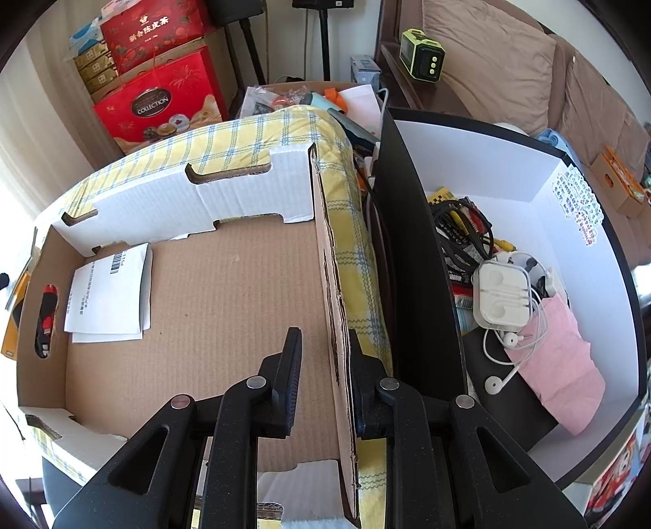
Find the shallow cardboard tray. Give the pixel, then the depth in inches.
(227, 325), 5.7 inches
What's the z-distance of the spot at pixel (523, 252) from the camera in inches?
roughly 8.6 inches
Judging from the image, how far is the spot at pixel (196, 127) from the spot at pixel (298, 283) in inches?
roughly 23.5 inches
Point to an earphone case, then give the depth in inches.
(504, 297), 6.8 inches
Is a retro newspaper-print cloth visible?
no
